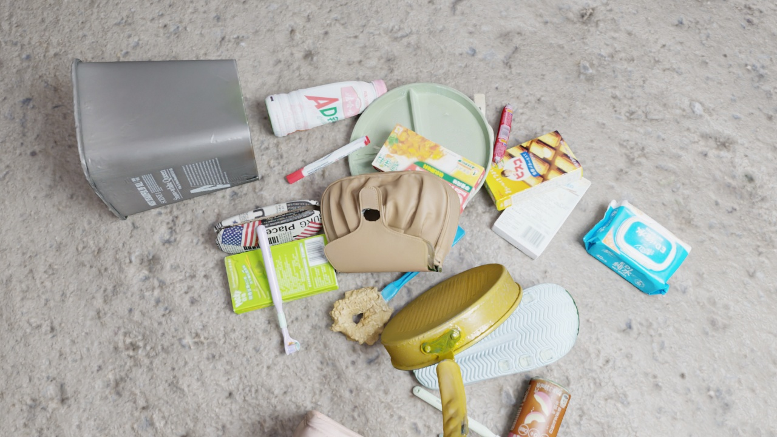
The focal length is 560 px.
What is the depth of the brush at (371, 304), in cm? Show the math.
Opposite edges: (459, 226), (363, 344)
True size across the view ≈ 22.8 cm
Size in pixels = √((459 - 363)² + (344 - 226)²) = 152 px
Distance = focal length × true size / size in pixels = 560 × 22.8 / 152 = 84.0 cm
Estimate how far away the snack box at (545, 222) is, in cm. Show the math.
Opposite edges: (584, 177), (528, 256)
True size across the view ≈ 15.3 cm
Size in pixels = √((584 - 528)² + (256 - 177)²) = 97 px
Distance = focal length × true size / size in pixels = 560 × 15.3 / 97 = 88.3 cm
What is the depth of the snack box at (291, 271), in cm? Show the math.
Opposite edges: (229, 291), (332, 266)
True size across the view ≈ 15.8 cm
Size in pixels = √((332 - 229)² + (291 - 266)²) = 106 px
Distance = focal length × true size / size in pixels = 560 × 15.8 / 106 = 83.5 cm
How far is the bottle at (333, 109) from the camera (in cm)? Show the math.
Opposite edges: (269, 117), (386, 88)
True size across the view ≈ 19.8 cm
Size in pixels = √((386 - 269)² + (117 - 88)²) = 121 px
Distance = focal length × true size / size in pixels = 560 × 19.8 / 121 = 91.6 cm
